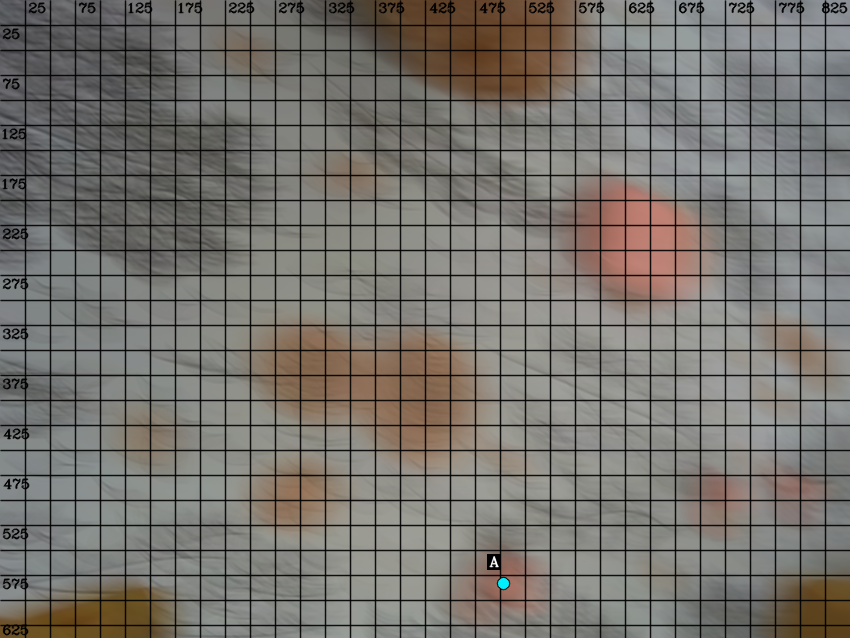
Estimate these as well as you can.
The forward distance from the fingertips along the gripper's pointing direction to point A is 103 mm.
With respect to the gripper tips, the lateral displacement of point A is 13 mm to the right.
